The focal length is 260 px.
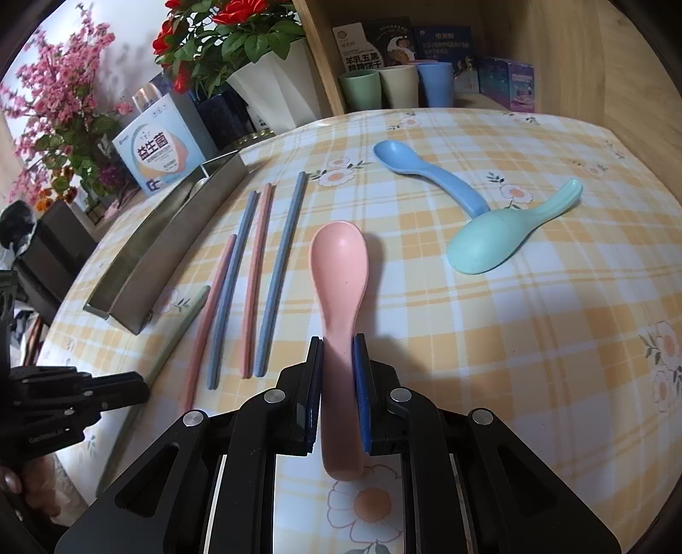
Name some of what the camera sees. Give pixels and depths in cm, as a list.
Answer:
- blue spoon (426, 170): 19.1 cm
- white flower pot (273, 93): 34.9 cm
- pink spoon (338, 264): 16.0 cm
- teal spoon (494, 243): 13.1 cm

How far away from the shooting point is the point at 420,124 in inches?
12.34

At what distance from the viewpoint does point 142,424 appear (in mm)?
130

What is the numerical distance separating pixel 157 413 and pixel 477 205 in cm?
26.2

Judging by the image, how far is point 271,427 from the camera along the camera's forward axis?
2.64 inches

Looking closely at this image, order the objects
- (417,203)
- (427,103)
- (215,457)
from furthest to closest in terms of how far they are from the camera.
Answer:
(427,103)
(417,203)
(215,457)

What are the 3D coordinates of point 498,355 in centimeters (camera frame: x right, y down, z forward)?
(7.7, 3.5, 10.5)

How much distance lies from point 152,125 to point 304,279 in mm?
642

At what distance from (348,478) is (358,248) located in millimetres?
126

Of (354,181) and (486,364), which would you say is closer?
(486,364)

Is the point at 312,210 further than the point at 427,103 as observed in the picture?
No

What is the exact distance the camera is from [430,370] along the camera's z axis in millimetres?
114

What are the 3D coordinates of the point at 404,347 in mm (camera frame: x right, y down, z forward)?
(34, 32, 126)

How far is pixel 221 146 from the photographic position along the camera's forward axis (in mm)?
613

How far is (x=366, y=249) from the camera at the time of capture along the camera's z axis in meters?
0.158

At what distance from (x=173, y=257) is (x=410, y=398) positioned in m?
0.256

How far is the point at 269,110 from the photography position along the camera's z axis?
0.384 meters

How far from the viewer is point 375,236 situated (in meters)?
0.184
